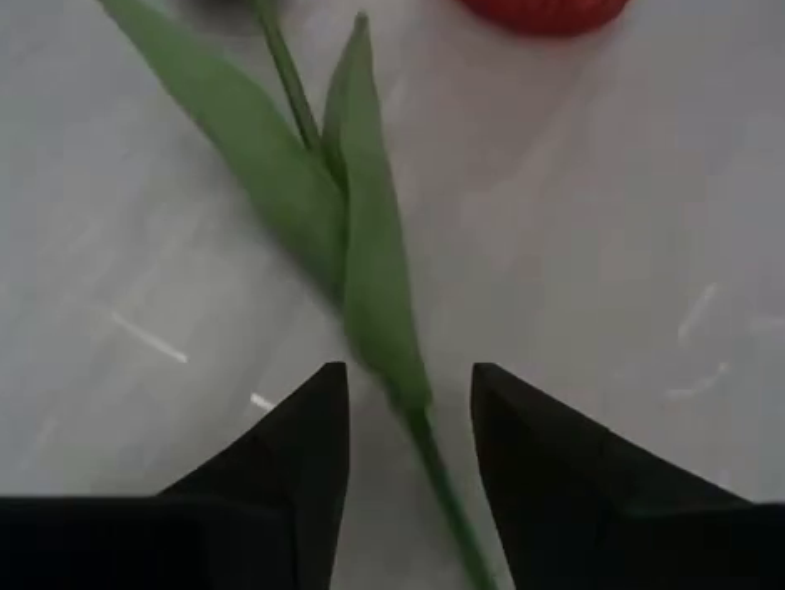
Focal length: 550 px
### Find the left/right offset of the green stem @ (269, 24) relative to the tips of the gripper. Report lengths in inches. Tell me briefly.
1.4 inches to the left, approximately.

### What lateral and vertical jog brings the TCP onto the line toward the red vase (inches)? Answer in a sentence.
The offset is 1.6 inches to the right and 2.9 inches up.

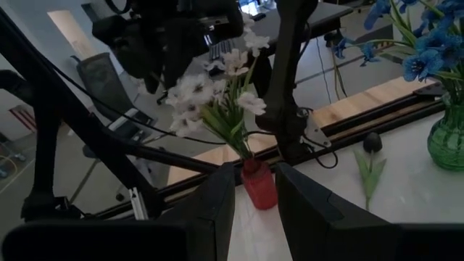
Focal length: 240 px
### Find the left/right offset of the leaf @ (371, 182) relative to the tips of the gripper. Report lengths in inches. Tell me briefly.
9.7 inches to the right, approximately.

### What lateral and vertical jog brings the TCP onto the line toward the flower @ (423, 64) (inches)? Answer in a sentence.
The offset is 7.5 inches to the right and 1.4 inches up.

